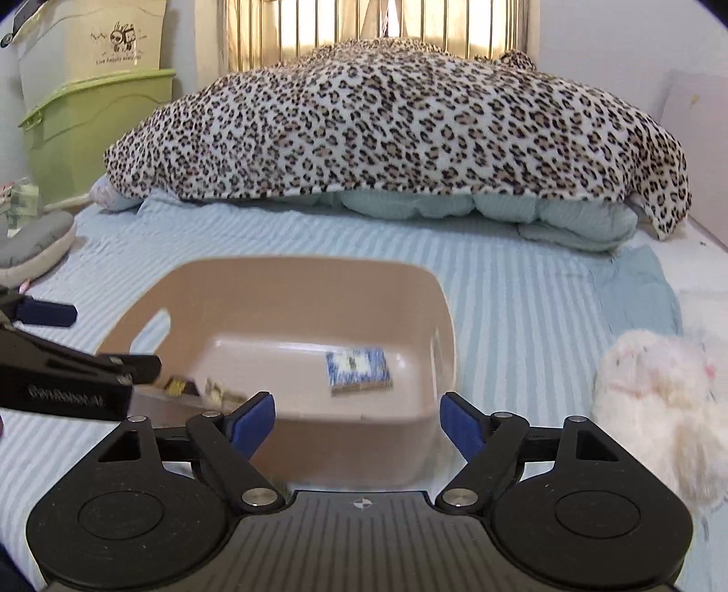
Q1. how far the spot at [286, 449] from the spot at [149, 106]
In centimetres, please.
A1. 154.0cm

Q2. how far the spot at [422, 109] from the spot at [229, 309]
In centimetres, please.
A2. 49.0cm

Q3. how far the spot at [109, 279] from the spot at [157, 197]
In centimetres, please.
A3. 37.1cm

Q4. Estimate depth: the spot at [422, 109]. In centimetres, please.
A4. 54.0cm

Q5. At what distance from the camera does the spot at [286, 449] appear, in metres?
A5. 0.214m

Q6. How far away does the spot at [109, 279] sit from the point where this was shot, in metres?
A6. 0.515m

